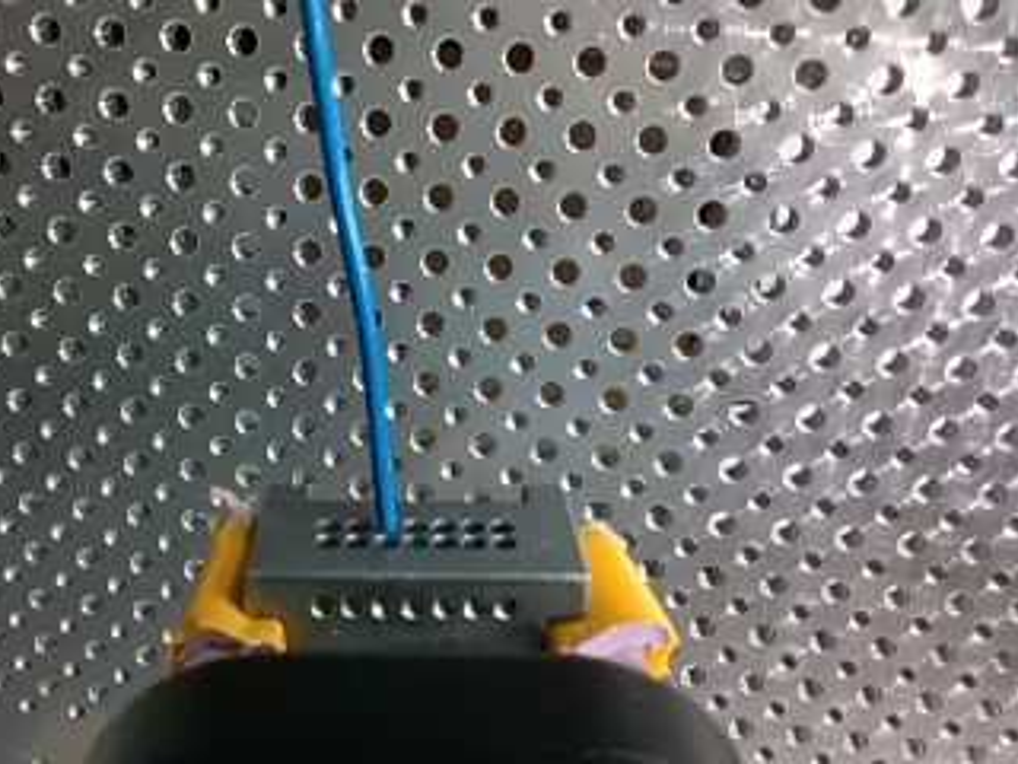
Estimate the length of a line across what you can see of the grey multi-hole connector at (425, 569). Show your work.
Actual size ~ 4.3 cm
Edges: (249, 569), (583, 569)
Size in pixels = 583 - 249 = 334 px
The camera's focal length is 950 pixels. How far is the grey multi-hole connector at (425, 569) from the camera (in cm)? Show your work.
Distance from the camera = focal length * actual size / size in pixels = 950 * 4.3 / 334 = 12.2 cm
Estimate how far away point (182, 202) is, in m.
0.299
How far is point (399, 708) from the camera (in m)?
0.085
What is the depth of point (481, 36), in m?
0.272
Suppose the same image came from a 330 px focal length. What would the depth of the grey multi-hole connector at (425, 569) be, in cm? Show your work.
Distance from the camera = focal length * actual size / size in pixels = 330 * 4.3 / 334 = 4.2 cm
